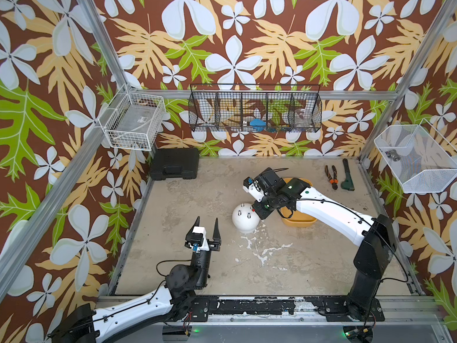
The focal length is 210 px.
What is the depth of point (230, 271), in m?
0.843
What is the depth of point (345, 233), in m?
0.503
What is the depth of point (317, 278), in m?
0.827
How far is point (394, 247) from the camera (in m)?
0.504
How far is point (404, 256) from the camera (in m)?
0.926
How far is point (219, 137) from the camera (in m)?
1.170
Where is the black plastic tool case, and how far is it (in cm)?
(177, 163), 120.6 cm
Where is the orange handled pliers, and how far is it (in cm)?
(334, 182), 110.8 cm
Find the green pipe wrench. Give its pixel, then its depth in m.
(348, 184), 1.102 m
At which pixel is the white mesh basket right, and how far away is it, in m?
(403, 147), 0.916 m
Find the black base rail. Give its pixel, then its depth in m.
(332, 308), 0.754 m
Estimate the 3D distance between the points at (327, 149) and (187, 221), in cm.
85.6
